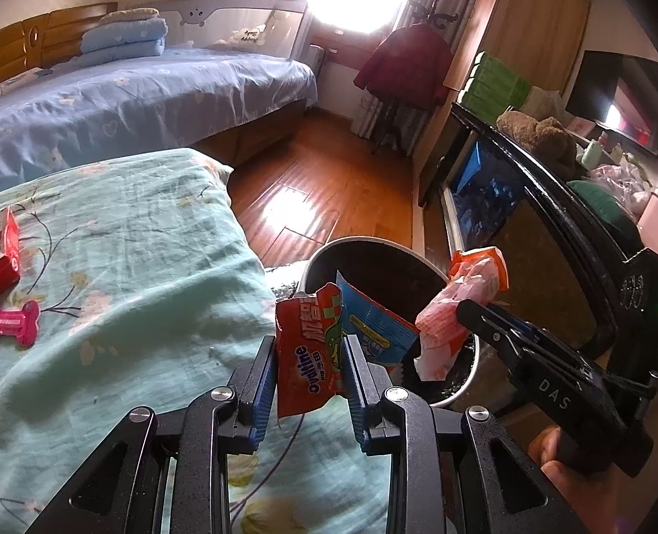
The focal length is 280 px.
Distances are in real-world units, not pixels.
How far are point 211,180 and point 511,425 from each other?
506mm

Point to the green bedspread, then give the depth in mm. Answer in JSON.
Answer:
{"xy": [119, 265], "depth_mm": 171}

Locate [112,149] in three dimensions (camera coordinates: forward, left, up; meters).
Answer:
(0.406, 0.444, 0.252)

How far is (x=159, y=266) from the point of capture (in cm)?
18.5

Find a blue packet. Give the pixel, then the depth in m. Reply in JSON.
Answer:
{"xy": [375, 332], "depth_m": 0.145}

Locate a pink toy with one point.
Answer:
(0, 324)

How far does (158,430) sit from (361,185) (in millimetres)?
1554

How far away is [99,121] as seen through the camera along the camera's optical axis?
34.8 centimetres

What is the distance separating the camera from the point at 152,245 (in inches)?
7.66

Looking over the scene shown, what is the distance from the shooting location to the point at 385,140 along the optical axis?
2.18 m

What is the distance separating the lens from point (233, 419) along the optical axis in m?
0.07

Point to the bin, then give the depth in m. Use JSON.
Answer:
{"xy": [450, 382], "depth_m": 0.248}

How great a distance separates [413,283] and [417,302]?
2.6 centimetres

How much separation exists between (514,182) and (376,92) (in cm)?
172.7

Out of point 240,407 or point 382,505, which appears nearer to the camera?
point 240,407

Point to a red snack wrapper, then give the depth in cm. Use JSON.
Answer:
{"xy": [309, 355], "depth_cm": 10.6}

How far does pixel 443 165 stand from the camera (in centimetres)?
105.9

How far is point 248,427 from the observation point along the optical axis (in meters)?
0.07

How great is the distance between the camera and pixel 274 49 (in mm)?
1355

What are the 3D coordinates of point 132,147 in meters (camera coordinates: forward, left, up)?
(0.463, 0.433, 0.275)

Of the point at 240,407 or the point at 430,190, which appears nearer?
the point at 240,407

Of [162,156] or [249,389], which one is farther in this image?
[162,156]
